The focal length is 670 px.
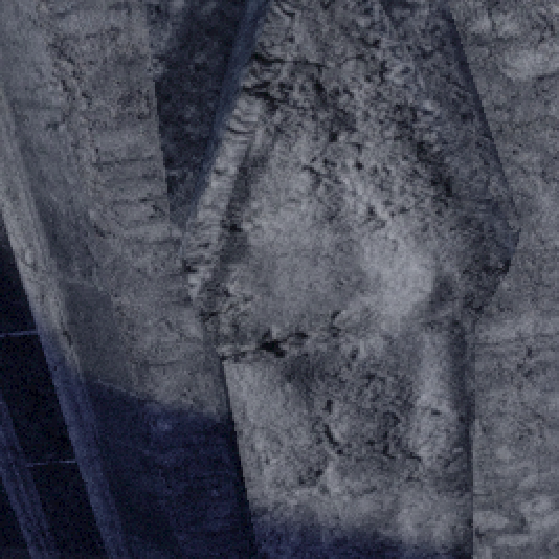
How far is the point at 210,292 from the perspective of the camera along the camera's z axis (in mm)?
1204

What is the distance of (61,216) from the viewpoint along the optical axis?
2484 millimetres

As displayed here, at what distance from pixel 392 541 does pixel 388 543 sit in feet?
0.04

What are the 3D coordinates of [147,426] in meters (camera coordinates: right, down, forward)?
(-0.53, 0.60, 2.71)

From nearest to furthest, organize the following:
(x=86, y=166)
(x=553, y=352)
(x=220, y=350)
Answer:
(x=220, y=350), (x=86, y=166), (x=553, y=352)

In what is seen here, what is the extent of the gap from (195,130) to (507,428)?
2.14 m

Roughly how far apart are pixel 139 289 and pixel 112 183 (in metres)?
0.41

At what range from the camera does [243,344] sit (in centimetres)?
129

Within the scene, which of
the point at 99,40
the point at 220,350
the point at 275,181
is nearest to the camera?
the point at 275,181

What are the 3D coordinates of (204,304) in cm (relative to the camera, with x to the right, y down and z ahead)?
(-13, 5, 121)

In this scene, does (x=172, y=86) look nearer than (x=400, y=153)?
No

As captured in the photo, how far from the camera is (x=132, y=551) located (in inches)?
126

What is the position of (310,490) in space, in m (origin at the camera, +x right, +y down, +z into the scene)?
(0.07, 0.46, 1.43)

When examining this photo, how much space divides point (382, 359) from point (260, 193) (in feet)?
1.40

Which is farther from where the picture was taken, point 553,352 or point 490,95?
point 553,352

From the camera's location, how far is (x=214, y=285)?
47.3 inches

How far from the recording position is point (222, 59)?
135cm

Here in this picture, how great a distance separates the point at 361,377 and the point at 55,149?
1521 millimetres

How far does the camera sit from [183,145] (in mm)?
1282

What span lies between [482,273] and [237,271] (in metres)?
0.46

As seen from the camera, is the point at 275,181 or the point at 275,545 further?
the point at 275,545

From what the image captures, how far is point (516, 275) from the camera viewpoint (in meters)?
2.58

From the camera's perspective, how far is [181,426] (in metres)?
2.73
